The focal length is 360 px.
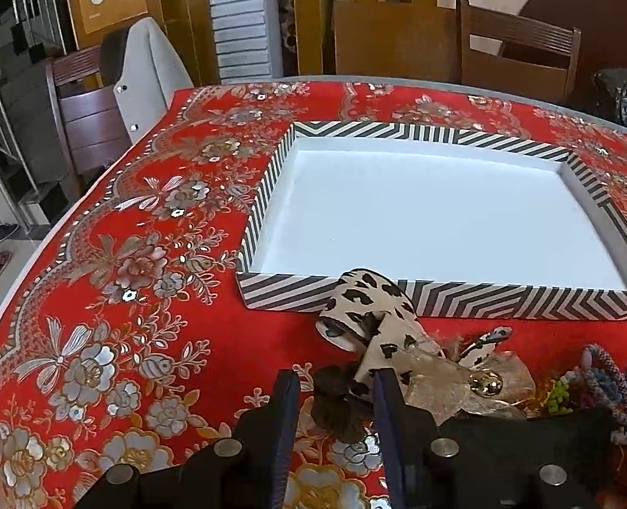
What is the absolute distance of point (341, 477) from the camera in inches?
6.37

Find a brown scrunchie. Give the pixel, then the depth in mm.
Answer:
[338, 409], 184 mm

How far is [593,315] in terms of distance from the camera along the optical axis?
8.12 inches

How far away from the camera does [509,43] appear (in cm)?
92.5

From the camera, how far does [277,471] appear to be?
73mm

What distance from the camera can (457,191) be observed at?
331mm

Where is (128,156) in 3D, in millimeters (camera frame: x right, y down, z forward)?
(-269, -147, 464)

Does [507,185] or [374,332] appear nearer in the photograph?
[374,332]

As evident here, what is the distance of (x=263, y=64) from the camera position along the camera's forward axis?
42.83 inches

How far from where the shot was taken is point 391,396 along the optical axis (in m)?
0.098

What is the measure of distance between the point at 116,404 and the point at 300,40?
3.706ft

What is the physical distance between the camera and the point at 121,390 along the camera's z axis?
204 millimetres

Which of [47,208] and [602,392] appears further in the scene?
[47,208]

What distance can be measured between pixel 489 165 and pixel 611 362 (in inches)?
10.06

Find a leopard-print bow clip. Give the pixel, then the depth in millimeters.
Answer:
[375,325], 140 millimeters

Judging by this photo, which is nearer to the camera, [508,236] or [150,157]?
[508,236]

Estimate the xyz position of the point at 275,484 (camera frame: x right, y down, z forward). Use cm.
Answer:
(-0.9, 5.1, 6.9)

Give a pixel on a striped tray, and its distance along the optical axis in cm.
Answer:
[456, 300], 21.1 cm

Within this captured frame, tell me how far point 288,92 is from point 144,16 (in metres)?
0.788

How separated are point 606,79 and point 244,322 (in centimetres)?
101.9
